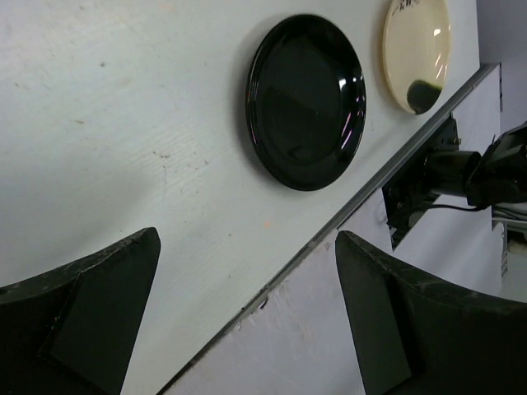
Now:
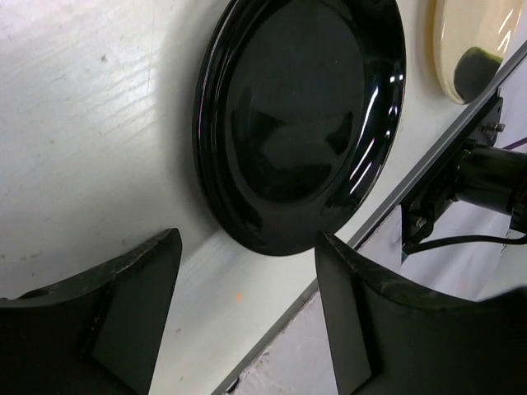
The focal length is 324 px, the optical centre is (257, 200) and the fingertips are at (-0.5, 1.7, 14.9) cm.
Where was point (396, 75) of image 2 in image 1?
[357, 77]
